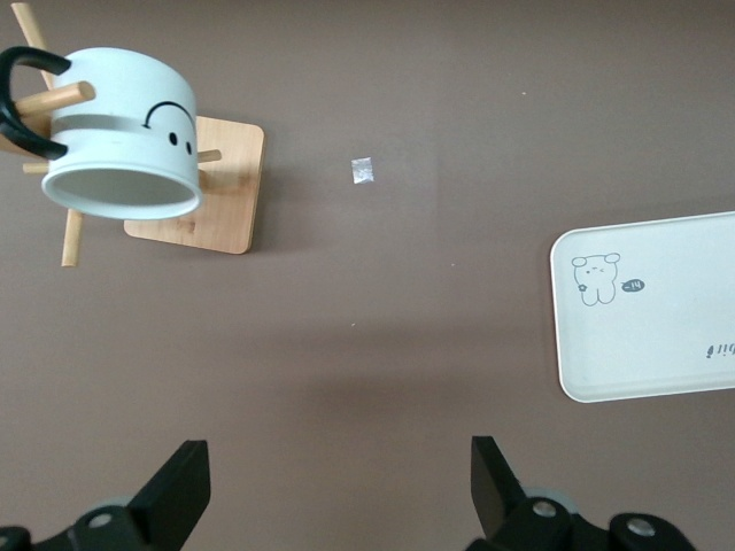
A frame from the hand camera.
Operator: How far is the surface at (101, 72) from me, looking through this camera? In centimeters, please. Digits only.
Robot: 26.9
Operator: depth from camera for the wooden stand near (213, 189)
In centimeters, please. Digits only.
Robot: 54.9
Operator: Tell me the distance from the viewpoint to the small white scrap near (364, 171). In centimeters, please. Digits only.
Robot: 54.8
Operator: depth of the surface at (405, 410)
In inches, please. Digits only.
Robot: 22.5
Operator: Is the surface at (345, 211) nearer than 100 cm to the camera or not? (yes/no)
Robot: yes
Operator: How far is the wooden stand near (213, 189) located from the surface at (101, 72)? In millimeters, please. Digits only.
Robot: 282
